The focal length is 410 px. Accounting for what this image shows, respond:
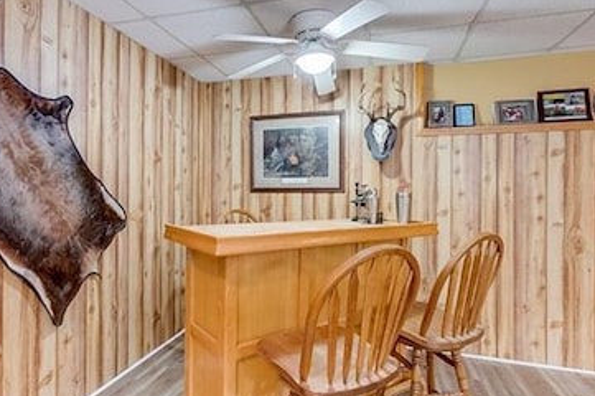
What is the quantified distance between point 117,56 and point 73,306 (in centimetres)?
163

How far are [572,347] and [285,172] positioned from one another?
261 cm

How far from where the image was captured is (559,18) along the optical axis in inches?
107

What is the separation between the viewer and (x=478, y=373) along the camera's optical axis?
3.11 metres

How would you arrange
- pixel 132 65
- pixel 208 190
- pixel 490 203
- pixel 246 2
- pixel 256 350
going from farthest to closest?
pixel 208 190 → pixel 490 203 → pixel 132 65 → pixel 246 2 → pixel 256 350

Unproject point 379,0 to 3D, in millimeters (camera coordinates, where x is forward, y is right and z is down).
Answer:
(2361, 458, -1130)

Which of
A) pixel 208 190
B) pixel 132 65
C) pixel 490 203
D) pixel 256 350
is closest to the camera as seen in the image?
pixel 256 350

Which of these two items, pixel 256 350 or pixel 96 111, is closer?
pixel 256 350

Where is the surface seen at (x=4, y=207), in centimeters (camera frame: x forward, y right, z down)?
(179, -137, 4)

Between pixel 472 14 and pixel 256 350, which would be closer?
pixel 256 350

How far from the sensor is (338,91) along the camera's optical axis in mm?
3695

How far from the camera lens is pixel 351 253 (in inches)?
90.4

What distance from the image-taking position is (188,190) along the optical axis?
3729mm

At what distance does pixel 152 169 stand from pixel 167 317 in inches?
48.8

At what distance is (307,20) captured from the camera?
2.45m

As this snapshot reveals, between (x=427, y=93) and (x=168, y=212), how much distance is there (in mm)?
2439

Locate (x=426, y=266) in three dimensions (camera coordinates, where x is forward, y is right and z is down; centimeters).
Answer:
(348, 104, 56)

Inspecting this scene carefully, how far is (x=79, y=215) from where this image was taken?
2.24 m

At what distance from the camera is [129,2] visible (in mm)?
2260

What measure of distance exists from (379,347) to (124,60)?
245 centimetres

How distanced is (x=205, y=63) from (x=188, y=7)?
3.38 ft

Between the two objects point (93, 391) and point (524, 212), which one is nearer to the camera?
point (93, 391)

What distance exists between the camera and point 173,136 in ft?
11.2
